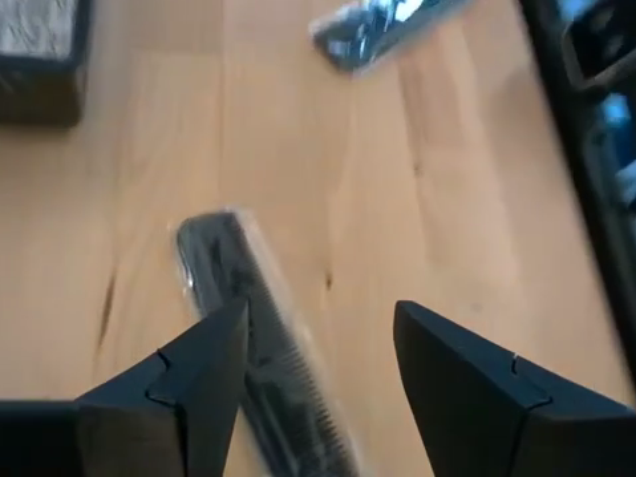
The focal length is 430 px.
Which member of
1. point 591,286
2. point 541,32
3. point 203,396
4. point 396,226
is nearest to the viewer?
point 203,396

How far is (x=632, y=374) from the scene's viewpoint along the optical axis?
214 mm

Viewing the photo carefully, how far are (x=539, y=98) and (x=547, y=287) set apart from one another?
0.116 m

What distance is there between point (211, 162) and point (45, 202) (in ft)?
0.227

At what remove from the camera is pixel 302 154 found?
0.665 feet

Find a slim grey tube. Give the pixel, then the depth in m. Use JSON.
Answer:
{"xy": [369, 32], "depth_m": 0.237}

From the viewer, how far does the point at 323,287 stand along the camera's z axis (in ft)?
0.602

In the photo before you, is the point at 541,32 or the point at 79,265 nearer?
the point at 79,265

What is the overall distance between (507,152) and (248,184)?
0.143 metres

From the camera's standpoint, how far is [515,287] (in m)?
0.212

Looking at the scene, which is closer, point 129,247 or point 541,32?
point 129,247

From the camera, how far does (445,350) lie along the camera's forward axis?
0.262ft

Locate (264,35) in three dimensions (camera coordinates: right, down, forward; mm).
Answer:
(-28, -105, 221)

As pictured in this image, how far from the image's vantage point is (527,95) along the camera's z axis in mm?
260

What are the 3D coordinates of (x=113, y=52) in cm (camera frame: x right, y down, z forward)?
(-9.5, -8.6, 19.2)

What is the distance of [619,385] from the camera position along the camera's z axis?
0.687 feet

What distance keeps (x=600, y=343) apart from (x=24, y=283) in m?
0.254

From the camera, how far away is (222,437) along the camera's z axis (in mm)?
79
